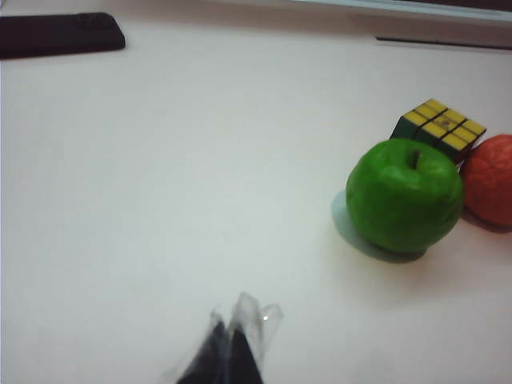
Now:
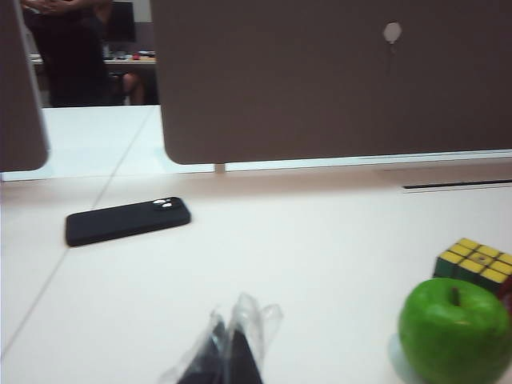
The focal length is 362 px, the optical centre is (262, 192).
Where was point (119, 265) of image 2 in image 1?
[33, 90]
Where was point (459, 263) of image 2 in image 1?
[422, 126]
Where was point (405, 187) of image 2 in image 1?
[377, 38]
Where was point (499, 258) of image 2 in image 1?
[463, 124]
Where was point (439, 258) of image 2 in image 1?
[403, 118]
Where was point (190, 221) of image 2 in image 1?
[123, 46]
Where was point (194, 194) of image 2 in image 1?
[131, 14]
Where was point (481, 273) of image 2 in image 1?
[442, 138]
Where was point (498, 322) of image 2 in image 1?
[451, 188]
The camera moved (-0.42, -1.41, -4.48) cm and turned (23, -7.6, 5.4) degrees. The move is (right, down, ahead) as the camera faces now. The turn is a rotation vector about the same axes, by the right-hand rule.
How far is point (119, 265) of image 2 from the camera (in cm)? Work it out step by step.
In image 1: (33, 90)
Lens distortion: small
Corrected for the turn = (33, 90) rotated by (-23, 7.6, -5.4) degrees = (98, 258)
Disparity in x = 98 - 119 = -21 px
Pixels from centre = 98 - 262 = -164 px
Depth = (focal length * move right - pixels from centre * move ahead) / disparity = (362 * (-0.42) - (-164) * (-4.48)) / (-21) = (-152.04 - 734.72) / (-21) = -886.76 / (-21) = 42.2 cm
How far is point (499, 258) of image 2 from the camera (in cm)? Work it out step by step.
In image 1: (463, 124)
Lens distortion: small
Corrected for the turn = (463, 124) rotated by (-23, 7.6, -5.4) degrees = (529, 249)
Disparity in x = 529 - 499 = 30 px
Pixels from centre = 529 - 262 = 267 px
Depth = (focal length * move right - pixels from centre * move ahead) / disparity = (362 * (-0.42) - 267 * (-4.48)) / 30 = (-152.04 - (-1196.16)) / 30 = 1044.12 / 30 = 34.8 cm
